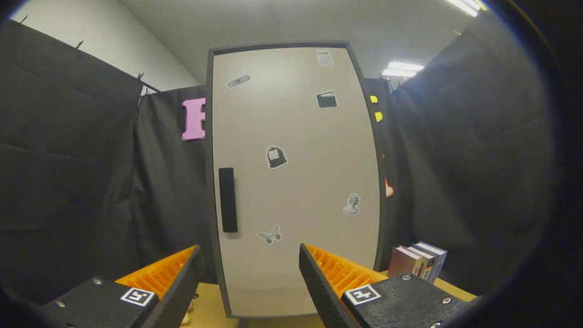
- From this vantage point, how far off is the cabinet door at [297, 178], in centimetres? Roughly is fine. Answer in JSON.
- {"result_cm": 41}
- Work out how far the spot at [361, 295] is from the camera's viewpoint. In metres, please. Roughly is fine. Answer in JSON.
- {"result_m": 0.07}
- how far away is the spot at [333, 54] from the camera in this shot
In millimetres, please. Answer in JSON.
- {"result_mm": 442}
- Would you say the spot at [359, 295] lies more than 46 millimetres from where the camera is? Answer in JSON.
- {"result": true}
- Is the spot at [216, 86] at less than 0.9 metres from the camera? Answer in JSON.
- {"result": true}
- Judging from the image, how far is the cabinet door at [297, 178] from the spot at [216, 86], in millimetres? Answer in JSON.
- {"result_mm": 302}
